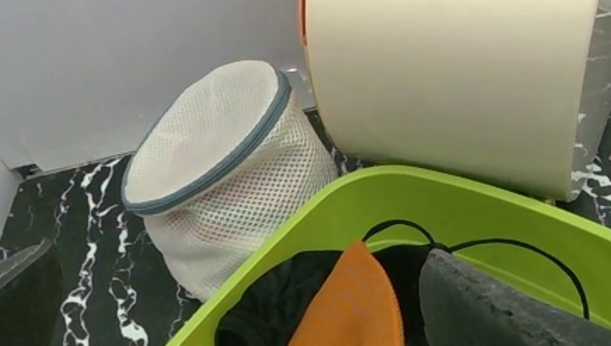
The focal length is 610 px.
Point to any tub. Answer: (573, 259)
